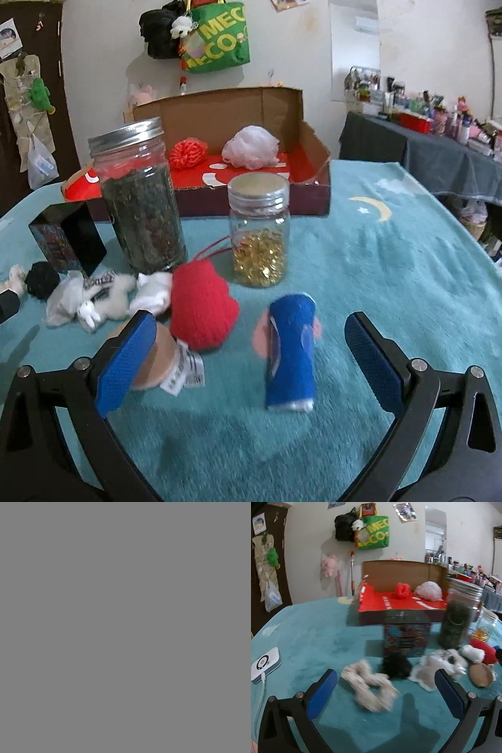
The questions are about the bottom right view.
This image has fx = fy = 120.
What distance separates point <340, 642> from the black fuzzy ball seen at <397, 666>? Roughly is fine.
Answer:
around 13 cm
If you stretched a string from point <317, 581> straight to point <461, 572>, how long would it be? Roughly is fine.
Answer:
around 176 cm
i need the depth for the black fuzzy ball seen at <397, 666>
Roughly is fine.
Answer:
around 14 cm
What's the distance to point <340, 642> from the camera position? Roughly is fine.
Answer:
around 22 cm
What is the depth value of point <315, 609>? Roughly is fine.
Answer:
around 39 cm
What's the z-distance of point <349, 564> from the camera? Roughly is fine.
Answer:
around 117 cm
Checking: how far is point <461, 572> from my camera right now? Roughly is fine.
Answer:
around 106 cm
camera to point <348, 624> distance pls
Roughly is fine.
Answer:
around 28 cm
